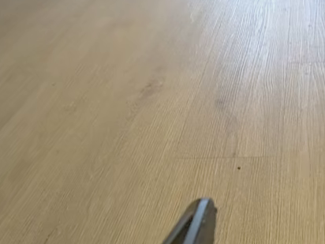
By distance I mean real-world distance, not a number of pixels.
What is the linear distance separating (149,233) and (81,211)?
128mm

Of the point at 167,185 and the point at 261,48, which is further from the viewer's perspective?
the point at 261,48

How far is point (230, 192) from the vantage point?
59.6cm

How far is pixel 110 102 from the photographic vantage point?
89.4cm

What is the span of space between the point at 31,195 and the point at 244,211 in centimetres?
35.5

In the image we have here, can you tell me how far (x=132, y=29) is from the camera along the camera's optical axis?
1.170m

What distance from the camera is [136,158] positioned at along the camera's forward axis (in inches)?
28.48

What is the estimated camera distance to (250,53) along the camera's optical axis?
36.32 inches

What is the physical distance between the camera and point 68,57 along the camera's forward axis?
1.111 m

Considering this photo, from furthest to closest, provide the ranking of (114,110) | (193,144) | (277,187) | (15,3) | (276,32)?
(15,3), (276,32), (114,110), (193,144), (277,187)

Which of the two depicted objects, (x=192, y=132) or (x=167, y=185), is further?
(x=192, y=132)

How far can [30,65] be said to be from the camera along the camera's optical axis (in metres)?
1.118

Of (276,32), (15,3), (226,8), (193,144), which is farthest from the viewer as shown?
(15,3)

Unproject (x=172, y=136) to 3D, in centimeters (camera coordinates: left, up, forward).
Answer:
(-1.9, -2.7, 74.6)

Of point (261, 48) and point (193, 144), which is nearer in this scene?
point (193, 144)

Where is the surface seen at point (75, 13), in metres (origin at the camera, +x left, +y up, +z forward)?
(0.247, 0.326, 1.347)

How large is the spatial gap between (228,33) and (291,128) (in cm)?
43.7

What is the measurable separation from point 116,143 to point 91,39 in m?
0.489

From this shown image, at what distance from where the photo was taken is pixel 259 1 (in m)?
1.161

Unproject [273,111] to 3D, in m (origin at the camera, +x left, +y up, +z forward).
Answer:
(-0.207, 0.020, 0.729)

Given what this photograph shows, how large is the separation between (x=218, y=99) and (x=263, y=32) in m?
0.303

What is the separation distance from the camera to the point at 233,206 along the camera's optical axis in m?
0.574

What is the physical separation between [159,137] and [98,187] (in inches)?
5.54
